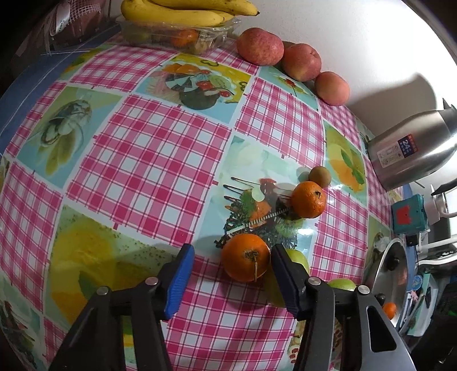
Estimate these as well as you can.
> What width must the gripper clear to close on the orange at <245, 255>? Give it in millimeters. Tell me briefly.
The orange at <245, 255>: about 35 mm.
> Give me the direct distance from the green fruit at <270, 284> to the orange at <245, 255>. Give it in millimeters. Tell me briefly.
About 36 mm, straight-line.
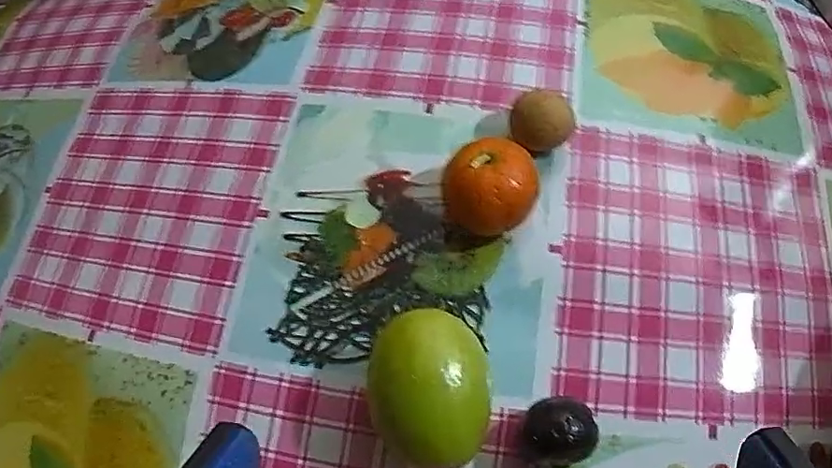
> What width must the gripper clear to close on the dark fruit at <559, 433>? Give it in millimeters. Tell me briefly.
The dark fruit at <559, 433>: about 24 mm.
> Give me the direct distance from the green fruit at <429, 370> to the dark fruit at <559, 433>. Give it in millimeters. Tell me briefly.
About 45 mm, straight-line.
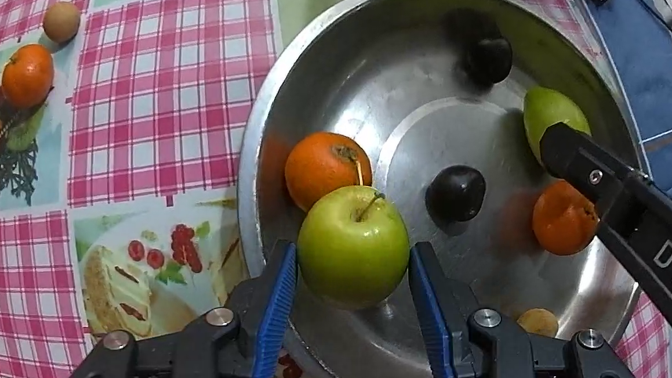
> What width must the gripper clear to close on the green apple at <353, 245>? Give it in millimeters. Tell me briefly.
The green apple at <353, 245>: about 36 mm.
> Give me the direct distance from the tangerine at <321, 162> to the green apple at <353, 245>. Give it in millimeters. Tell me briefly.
About 45 mm, straight-line.
